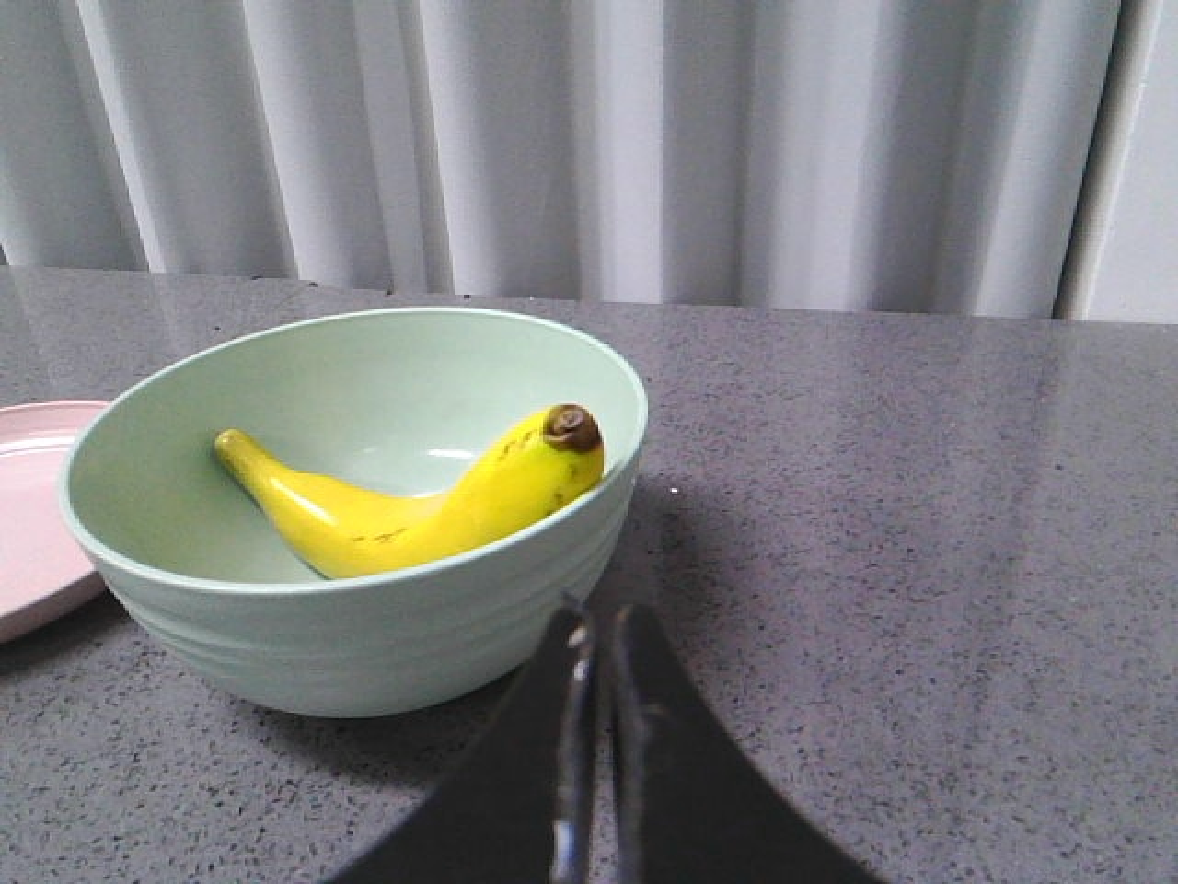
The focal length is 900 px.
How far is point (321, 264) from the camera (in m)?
0.74
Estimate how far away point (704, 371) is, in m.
0.56
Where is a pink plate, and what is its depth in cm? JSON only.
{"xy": [46, 571], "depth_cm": 39.2}
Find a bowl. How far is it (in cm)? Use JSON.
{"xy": [387, 400], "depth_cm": 40.9}
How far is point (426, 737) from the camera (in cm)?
30.7
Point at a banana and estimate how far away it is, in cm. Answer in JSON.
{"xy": [350, 529], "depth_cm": 34.1}
